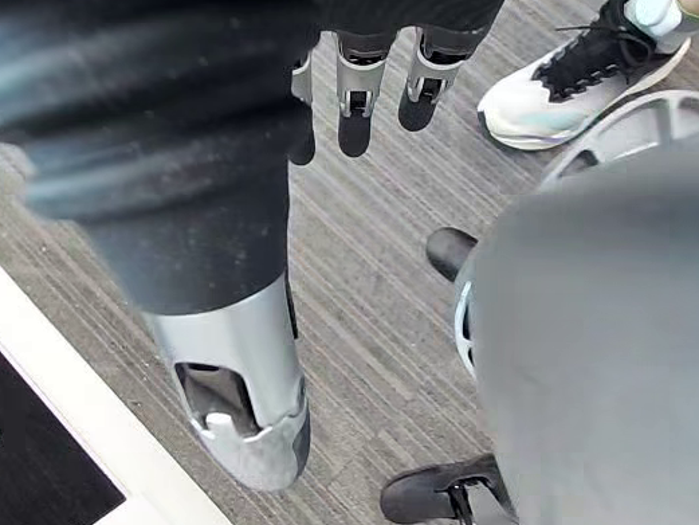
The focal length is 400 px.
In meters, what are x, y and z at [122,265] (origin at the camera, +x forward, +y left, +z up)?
(0.067, 0.039, 0.000)

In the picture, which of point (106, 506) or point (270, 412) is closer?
point (270, 412)

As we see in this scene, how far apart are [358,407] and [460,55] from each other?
507mm

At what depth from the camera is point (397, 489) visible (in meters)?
0.56

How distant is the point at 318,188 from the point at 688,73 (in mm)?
493

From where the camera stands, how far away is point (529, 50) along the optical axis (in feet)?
1.94

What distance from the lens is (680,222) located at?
112 mm

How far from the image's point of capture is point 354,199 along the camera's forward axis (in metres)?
0.60

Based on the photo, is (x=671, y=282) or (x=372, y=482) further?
(x=372, y=482)

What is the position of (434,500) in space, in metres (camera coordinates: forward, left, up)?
(0.546, -0.113, -0.318)

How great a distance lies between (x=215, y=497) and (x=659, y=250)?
66.7 centimetres

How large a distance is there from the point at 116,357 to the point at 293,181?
0.41 m

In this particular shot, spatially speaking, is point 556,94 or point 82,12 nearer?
point 82,12

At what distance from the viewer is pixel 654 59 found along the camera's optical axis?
499mm

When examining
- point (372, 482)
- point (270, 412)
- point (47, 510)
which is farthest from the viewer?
point (372, 482)

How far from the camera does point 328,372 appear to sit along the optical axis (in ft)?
1.94

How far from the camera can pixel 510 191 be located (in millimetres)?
576

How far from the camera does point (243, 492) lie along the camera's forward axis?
592 mm

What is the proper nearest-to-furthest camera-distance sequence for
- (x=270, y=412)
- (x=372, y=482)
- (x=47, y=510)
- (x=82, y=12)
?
(x=82, y=12), (x=270, y=412), (x=47, y=510), (x=372, y=482)

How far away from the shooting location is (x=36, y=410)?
0.51m

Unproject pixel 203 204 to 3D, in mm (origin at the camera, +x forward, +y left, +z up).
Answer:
(59, 22, 9)

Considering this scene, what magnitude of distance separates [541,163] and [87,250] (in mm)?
713

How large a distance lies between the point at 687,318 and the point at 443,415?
1.662 ft
